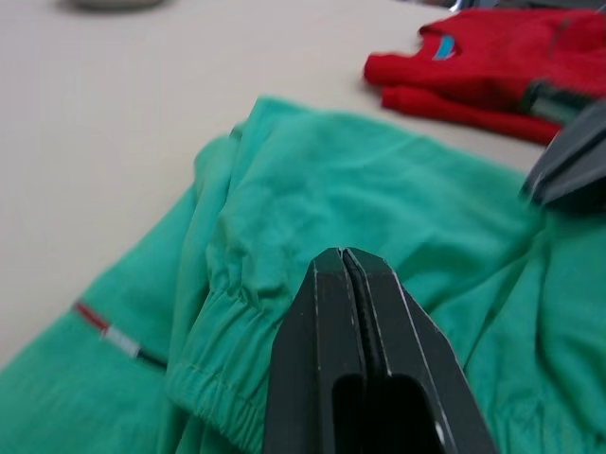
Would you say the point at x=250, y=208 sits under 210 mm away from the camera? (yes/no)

Yes

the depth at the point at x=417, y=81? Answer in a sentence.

The camera is 280 mm from the point at x=417, y=81.

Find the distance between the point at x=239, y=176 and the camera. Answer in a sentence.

I'd estimate 131 mm.

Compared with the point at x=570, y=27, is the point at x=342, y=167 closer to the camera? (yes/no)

Yes

